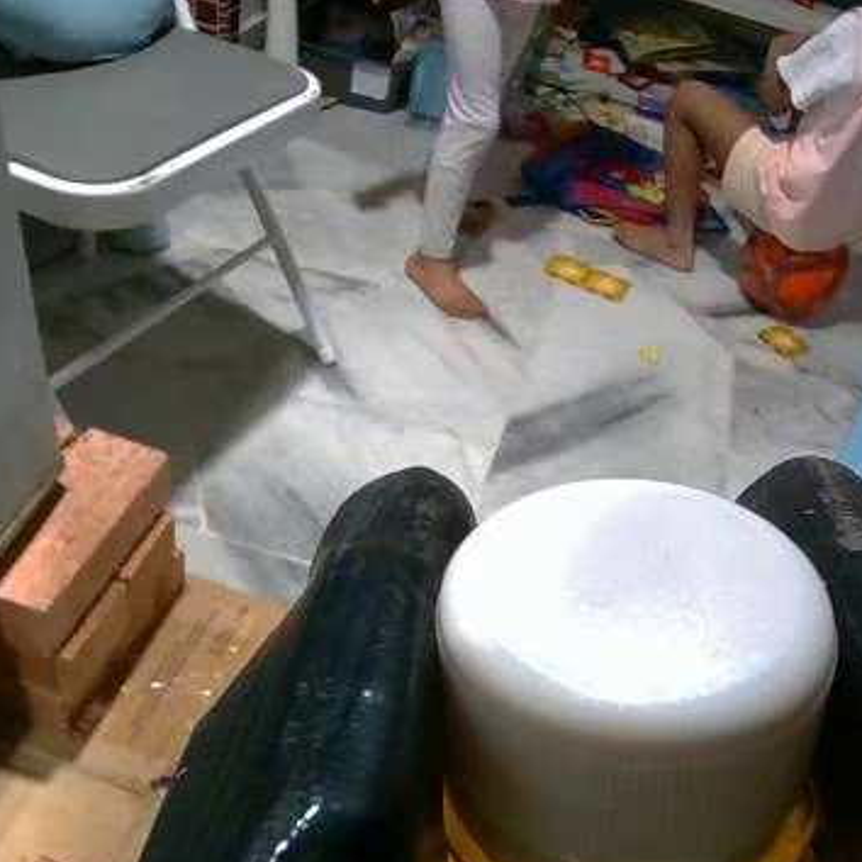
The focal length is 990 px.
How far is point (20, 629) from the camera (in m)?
0.78
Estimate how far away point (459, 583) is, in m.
0.07
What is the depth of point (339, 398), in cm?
129.5
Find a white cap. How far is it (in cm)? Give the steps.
Position in the image: (636, 634)
Edges: (446, 691), (826, 691)
Size in pixels = 826 - 446 = 380 px
Actual size: about 2.5 cm
Depth = focal length * actual size / size in pixels = 990 * 2.5 / 380 = 6.5 cm
